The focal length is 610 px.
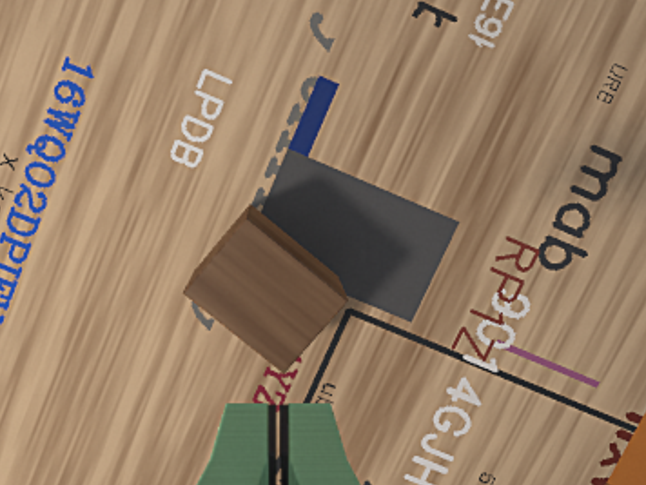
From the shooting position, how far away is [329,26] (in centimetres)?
26.4

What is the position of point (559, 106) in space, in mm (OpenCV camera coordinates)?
(104, -61, 279)

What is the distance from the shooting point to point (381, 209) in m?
0.281

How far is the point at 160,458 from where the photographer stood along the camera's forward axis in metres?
0.295

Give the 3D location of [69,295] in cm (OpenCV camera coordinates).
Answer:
(-11.9, 2.4, 27.6)

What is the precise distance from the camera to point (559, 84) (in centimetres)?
27.8

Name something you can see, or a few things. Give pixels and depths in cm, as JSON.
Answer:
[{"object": "block", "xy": [265, 289], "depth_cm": 24.2}]

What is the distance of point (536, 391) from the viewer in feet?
1.000

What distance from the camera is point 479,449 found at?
308mm

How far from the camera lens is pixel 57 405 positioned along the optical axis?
0.286 metres

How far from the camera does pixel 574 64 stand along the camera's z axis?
27.6 cm
